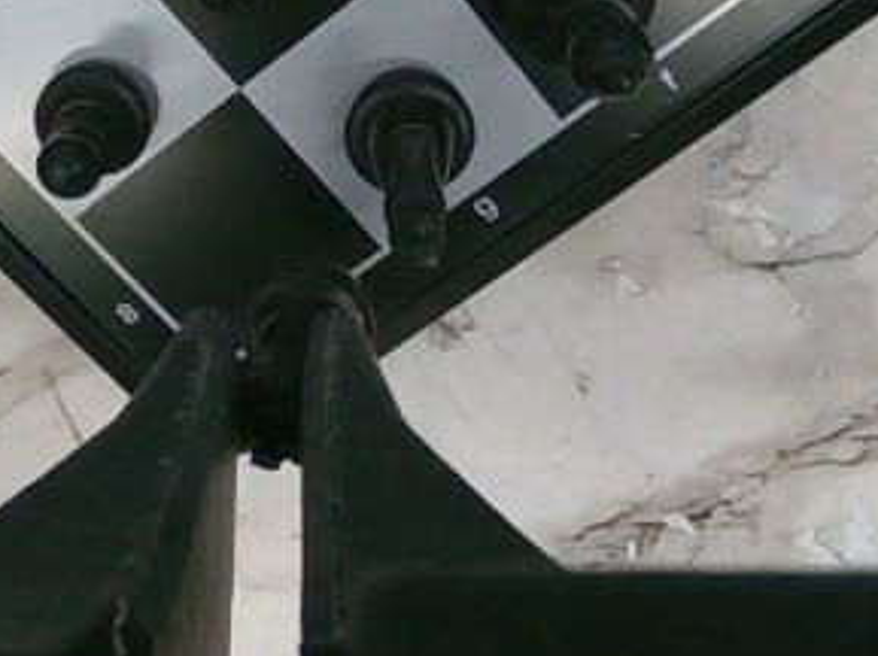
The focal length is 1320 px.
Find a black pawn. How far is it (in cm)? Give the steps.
Position in the image: (98, 104)
Edges: (37, 129), (150, 129)
Span in the image = 150 - 37 = 113 px
Real span ~ 1.5 cm
Distance from the camera = focal length * real span / span in the image = 1320 * 1.5 / 113 = 17.5 cm
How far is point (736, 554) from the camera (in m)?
0.234
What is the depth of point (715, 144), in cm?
20.2
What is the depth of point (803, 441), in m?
0.224
